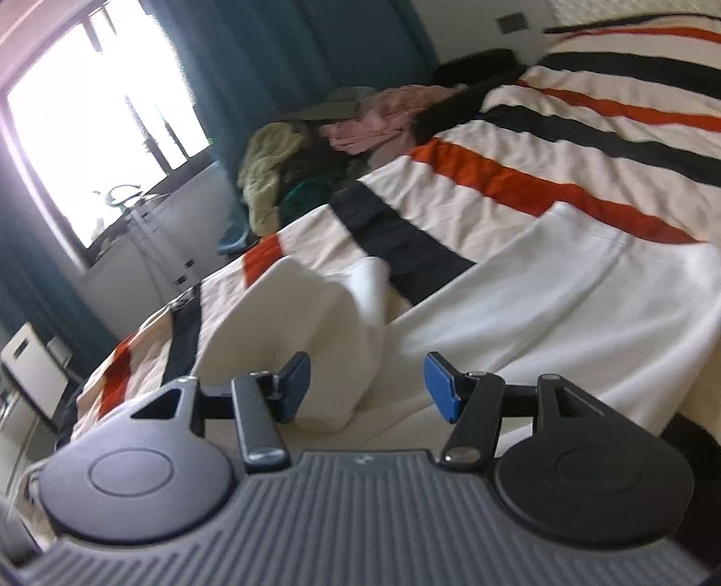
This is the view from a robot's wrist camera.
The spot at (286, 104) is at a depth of 5.0 feet.
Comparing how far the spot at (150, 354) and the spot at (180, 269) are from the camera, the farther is the spot at (180, 269).
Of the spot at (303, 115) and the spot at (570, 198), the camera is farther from the spot at (303, 115).
